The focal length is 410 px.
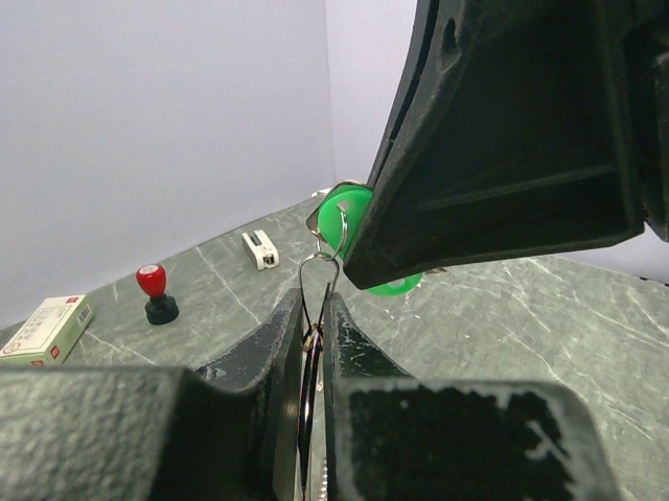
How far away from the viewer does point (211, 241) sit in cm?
75.6

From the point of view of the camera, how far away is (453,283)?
1.926ft

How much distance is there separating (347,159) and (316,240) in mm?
282

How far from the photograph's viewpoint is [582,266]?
23.79 inches

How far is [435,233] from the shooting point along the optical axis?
0.118 m

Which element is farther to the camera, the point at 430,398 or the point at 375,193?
the point at 375,193

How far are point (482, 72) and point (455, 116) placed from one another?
11mm

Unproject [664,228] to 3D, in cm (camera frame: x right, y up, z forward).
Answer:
(7.5, 0.6, 9.2)

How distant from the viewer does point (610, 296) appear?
1.752 ft

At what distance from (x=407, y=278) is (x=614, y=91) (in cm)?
8.0

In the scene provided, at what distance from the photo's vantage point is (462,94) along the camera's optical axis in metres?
0.086

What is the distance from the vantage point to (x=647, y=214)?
0.096 meters

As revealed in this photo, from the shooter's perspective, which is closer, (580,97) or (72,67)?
(580,97)

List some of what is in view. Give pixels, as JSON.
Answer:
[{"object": "thin silvery keyring", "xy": [319, 273]}]

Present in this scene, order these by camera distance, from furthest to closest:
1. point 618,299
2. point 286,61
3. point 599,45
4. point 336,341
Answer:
1. point 286,61
2. point 618,299
3. point 336,341
4. point 599,45

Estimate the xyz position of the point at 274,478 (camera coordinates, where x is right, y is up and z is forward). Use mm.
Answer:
(-10, -38, 68)

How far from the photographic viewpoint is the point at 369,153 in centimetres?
88.1

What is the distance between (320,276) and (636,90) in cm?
56.1
